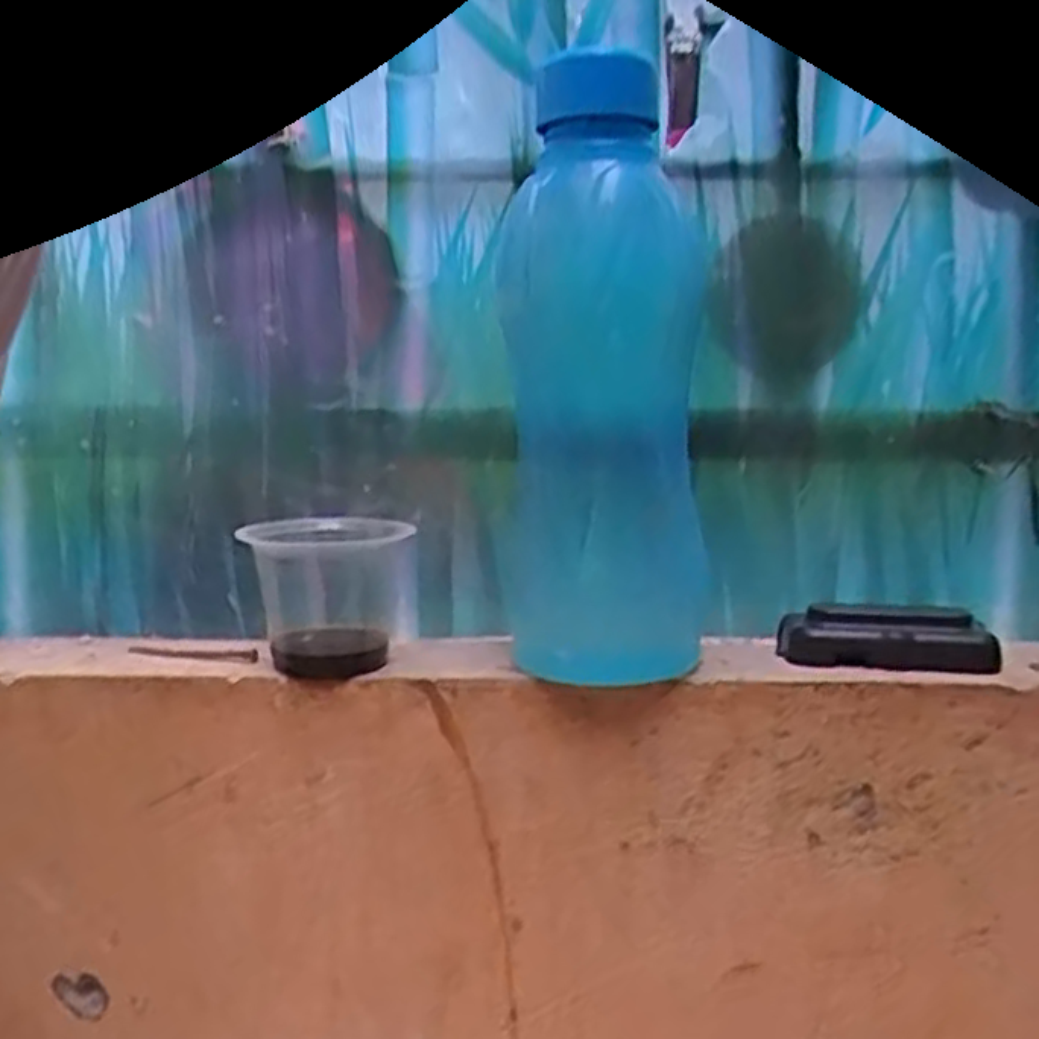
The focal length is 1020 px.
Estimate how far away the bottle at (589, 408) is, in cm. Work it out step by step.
Endpoints: (601, 48), (601, 688)
Real size ~ 32.7 cm
Apparent size = 688 - 48 = 640 px
Distance from the camera = focal length * real size / apparent size = 1020 * 32.7 / 640 = 52.1 cm
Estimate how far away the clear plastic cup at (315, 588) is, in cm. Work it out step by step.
Endpoints: (234, 535), (416, 535)
Real size ~ 9.7 cm
Apparent size = 416 - 234 = 182 px
Distance from the camera = focal length * real size / apparent size = 1020 * 9.7 / 182 = 54.4 cm
